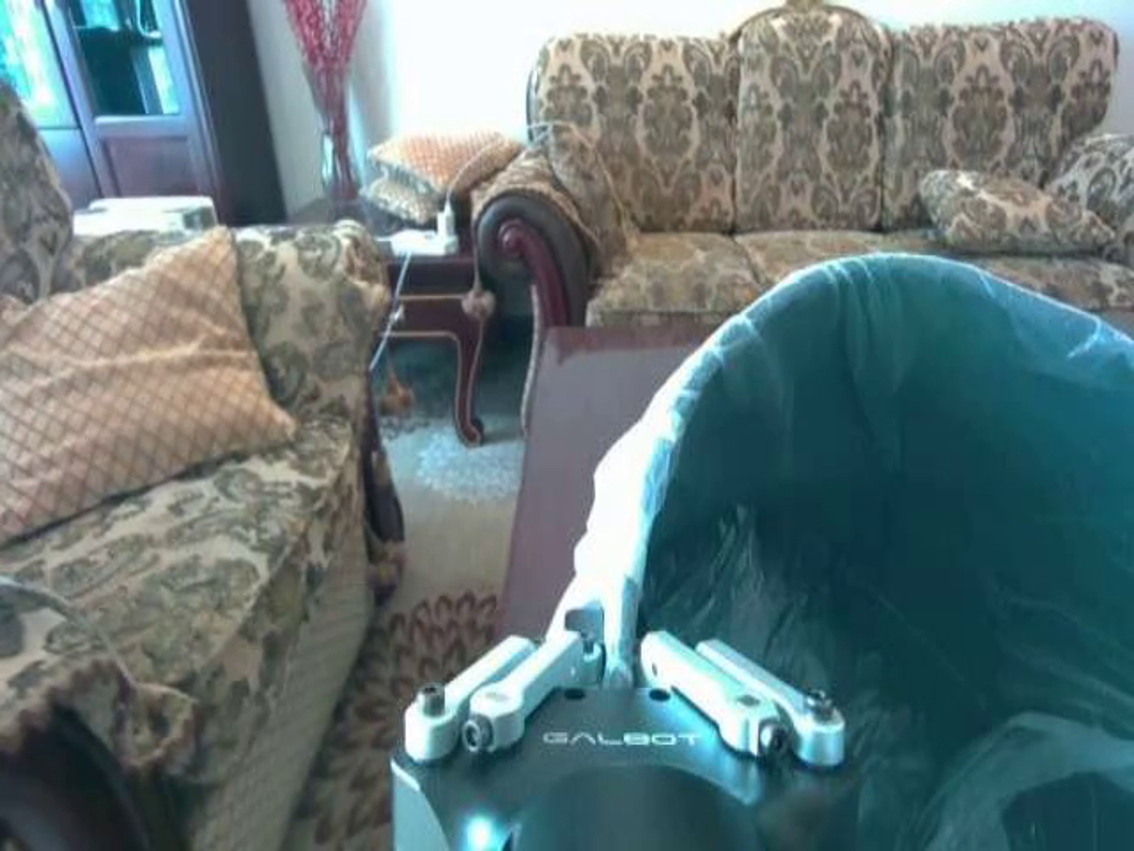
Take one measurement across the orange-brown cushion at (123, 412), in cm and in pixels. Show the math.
Actual size ~ 36.2 cm
Edges: (82, 292), (148, 484)
Apparent size = sqrt((148 - 82)**2 + (484 - 292)**2) = 203 px
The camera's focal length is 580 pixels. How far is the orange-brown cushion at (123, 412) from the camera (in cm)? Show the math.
Depth = focal length * actual size / apparent size = 580 * 36.2 / 203 = 103.4 cm
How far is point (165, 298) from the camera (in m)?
1.057
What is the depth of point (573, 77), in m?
2.045
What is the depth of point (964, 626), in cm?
23.6
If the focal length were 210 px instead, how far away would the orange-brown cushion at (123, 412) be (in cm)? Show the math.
Depth = focal length * actual size / apparent size = 210 * 36.2 / 203 = 37.4 cm
